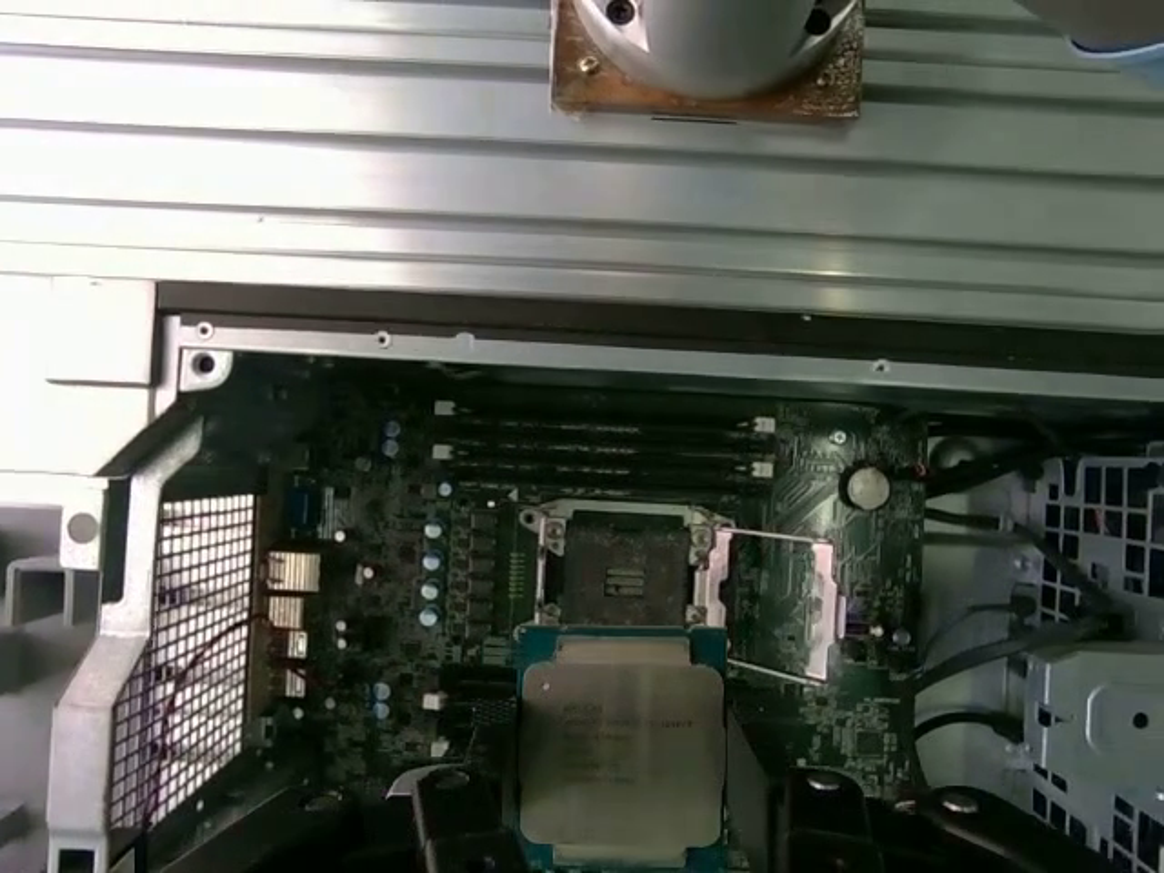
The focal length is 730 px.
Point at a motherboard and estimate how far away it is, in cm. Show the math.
Position in the image: (433, 482)
Edge pixels: (270, 574), (917, 607)
Size in pixels = √((917 − 270)² + (607 − 574)²) = 648 px
Real size ≈ 30.0 cm
Depth = focal length × real size ÷ size in pixels = 730 × 30.0 ÷ 648 = 33.8 cm
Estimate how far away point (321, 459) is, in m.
0.34
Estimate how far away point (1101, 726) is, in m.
0.27
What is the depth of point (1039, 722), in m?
0.27
